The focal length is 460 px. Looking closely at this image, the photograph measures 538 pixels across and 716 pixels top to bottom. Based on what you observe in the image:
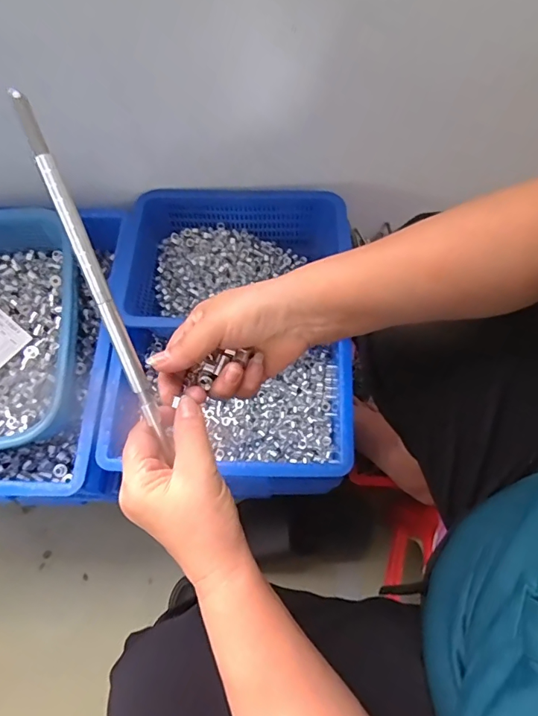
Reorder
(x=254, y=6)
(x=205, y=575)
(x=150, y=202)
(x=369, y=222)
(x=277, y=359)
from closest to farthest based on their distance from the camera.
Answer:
(x=205, y=575)
(x=277, y=359)
(x=254, y=6)
(x=150, y=202)
(x=369, y=222)

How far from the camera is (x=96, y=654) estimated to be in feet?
2.417

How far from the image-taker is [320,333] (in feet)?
1.142

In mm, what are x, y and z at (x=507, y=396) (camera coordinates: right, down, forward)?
(234, 38, 446)

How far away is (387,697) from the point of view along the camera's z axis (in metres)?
0.340

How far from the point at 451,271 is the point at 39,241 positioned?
2.008 ft

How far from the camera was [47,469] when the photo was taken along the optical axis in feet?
1.991

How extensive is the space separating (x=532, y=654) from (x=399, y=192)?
2.221 ft

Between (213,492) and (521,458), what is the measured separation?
0.325 meters

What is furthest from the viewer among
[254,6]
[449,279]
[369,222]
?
[369,222]

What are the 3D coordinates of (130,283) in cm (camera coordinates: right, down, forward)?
(-18.8, -10.2, 62.0)

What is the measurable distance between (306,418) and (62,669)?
0.569m

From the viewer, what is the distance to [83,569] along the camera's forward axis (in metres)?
0.782

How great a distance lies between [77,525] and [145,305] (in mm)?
461

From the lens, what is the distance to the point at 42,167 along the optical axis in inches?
10.38

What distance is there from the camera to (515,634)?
0.234m

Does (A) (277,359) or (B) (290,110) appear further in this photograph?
(B) (290,110)

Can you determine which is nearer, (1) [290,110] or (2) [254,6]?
(2) [254,6]

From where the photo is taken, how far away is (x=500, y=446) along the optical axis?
0.456 m

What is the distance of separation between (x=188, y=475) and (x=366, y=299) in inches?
6.93

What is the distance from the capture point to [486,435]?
0.455m

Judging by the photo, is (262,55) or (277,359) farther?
(262,55)

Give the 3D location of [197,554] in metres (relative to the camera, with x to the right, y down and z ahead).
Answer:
(-0.047, 0.127, 0.296)
